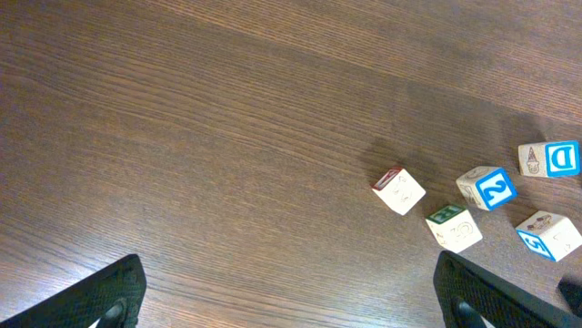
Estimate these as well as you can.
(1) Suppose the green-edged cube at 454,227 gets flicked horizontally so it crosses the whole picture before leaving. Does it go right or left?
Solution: left
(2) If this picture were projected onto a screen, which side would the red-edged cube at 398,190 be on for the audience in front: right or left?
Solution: right
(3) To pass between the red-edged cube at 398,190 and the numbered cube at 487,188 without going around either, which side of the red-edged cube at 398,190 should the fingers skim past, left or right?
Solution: right
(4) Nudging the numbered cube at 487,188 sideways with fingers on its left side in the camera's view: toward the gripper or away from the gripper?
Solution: away from the gripper
